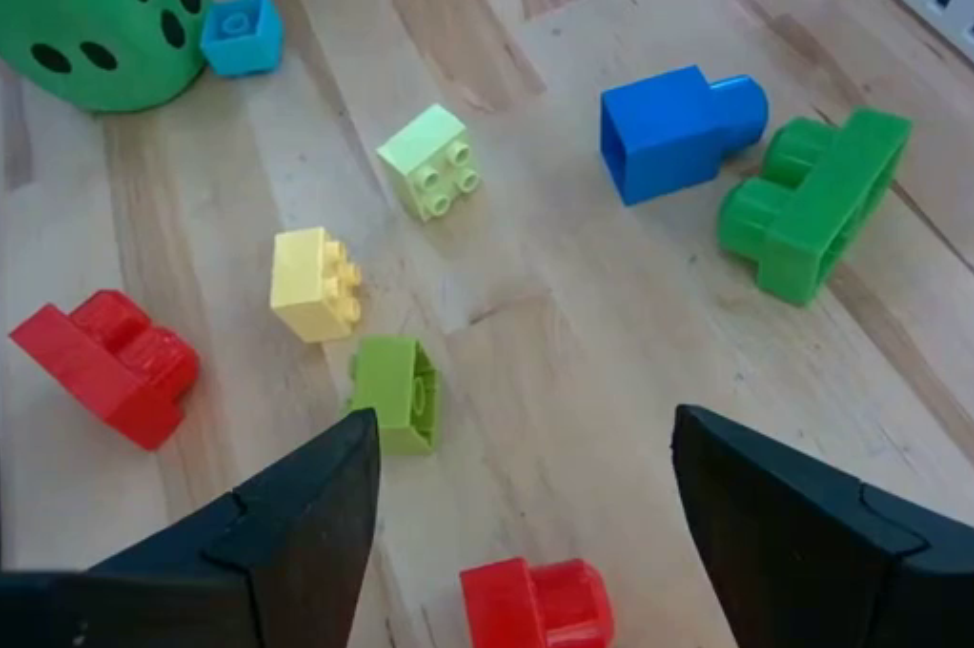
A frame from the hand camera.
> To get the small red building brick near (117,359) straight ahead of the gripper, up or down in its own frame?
Go down.
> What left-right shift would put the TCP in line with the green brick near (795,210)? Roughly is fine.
9 centimeters to the right.
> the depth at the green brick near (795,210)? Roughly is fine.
Around 20 centimeters.
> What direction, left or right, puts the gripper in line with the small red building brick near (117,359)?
I'm going with left.
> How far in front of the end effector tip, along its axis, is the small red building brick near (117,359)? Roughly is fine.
Around 11 centimeters forward.
